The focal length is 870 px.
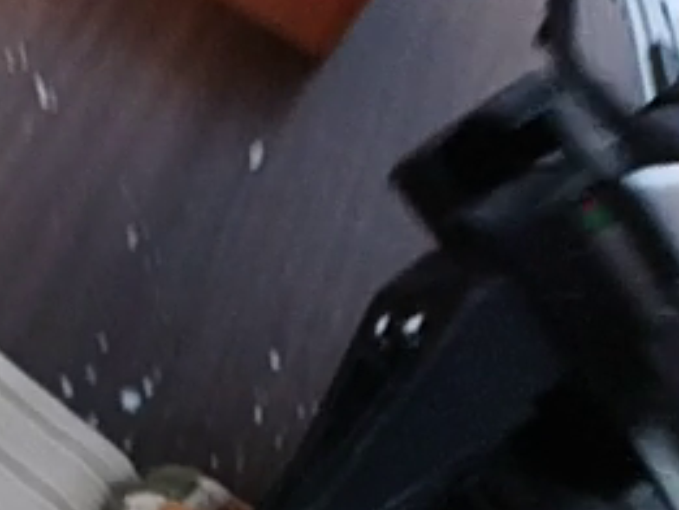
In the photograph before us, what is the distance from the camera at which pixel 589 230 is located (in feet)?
0.443

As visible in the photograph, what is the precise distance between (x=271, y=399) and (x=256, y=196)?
71 mm

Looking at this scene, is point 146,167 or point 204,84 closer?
point 146,167

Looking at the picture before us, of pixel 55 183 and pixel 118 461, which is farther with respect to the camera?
pixel 55 183

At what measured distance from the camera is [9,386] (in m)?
0.183

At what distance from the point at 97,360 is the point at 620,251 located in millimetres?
124

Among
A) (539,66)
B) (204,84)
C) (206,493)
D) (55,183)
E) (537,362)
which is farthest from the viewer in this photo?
(539,66)

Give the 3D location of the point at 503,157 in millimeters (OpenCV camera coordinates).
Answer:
(27, -17, 145)

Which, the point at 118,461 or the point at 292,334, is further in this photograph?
the point at 292,334

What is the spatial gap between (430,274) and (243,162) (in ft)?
0.413

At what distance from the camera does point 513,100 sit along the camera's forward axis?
0.462 feet

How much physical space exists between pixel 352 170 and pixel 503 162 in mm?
157

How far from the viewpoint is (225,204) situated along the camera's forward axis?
25.6 cm

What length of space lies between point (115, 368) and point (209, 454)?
31 millimetres

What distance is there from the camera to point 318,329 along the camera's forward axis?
0.246m

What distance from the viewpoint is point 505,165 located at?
0.475 ft

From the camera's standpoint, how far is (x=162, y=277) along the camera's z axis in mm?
228

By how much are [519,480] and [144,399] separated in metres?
0.095

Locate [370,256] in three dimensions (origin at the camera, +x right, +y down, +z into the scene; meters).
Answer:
(0.010, 0.000, 0.277)

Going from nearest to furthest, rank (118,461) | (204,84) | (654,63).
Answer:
1. (118,461)
2. (204,84)
3. (654,63)

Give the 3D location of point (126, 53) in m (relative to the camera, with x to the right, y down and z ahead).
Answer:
(-0.067, -0.067, 0.277)

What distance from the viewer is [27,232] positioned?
0.213 m

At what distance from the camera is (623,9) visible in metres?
0.597
